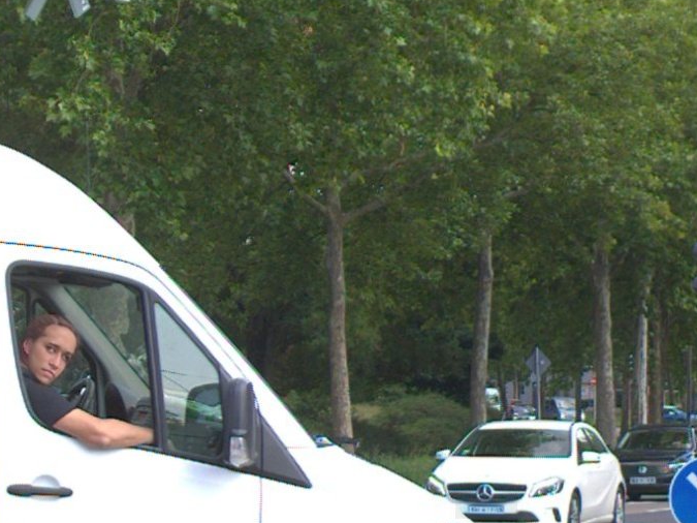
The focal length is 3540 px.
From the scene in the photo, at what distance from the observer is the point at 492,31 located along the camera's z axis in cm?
4987

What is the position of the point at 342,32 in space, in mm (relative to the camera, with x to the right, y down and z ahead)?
(-83, -2953, 46242)

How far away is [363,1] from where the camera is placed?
48214 mm

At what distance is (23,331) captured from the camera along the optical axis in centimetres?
1347

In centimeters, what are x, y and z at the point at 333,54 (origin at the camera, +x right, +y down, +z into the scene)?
(-22, -298, 5158)

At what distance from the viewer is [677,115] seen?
71.2 meters

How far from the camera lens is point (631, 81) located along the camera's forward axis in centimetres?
6217

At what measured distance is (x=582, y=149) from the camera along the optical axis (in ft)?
208

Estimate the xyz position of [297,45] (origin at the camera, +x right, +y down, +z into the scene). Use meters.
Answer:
(-0.70, -2.95, 48.98)

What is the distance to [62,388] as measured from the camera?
14.8 metres

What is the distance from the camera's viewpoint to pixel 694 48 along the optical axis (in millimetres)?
62034

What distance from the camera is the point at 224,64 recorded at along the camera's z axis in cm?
5177
